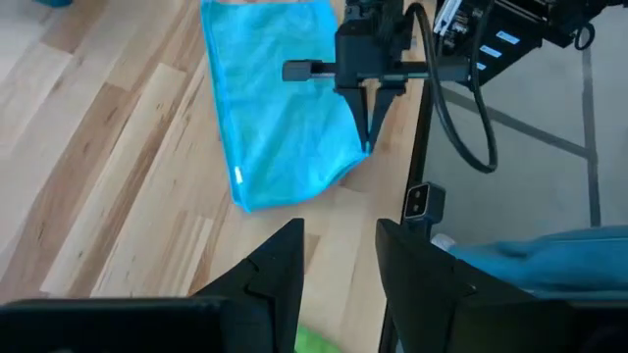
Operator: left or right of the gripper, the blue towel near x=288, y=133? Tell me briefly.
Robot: Left.
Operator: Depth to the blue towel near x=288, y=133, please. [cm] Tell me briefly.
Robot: Depth: 40.8cm.
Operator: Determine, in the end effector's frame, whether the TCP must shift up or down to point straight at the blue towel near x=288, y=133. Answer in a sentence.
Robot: Move the gripper down.
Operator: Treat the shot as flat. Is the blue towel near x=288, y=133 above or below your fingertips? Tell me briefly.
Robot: The blue towel near x=288, y=133 appears above the fingertips in the shot.
